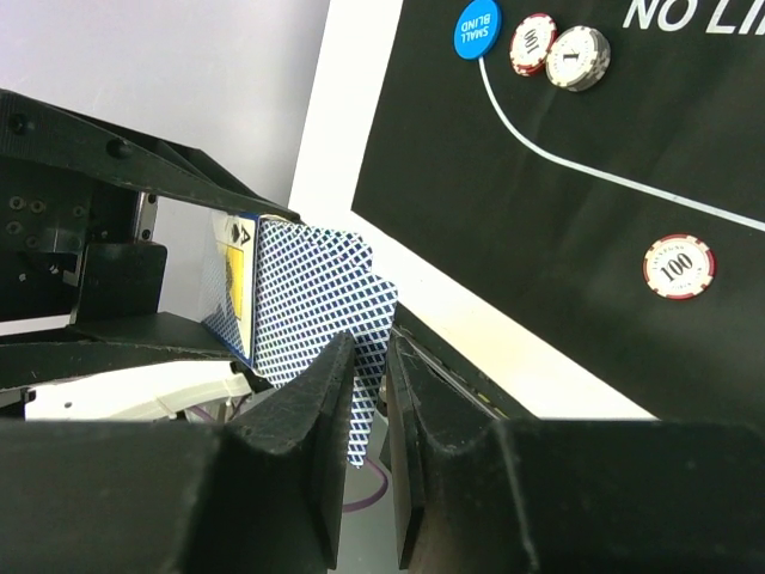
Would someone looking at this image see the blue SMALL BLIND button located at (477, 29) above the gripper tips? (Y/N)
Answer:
Y.
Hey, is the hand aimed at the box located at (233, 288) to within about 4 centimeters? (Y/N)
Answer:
N.
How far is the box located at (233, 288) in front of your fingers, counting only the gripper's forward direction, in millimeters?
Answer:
56 millimeters.
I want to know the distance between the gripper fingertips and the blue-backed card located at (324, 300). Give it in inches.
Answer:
0.9 inches.
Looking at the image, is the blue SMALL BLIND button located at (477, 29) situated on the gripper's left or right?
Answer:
Right.
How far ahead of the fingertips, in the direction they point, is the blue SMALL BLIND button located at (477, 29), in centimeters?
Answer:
35.4 centimeters.
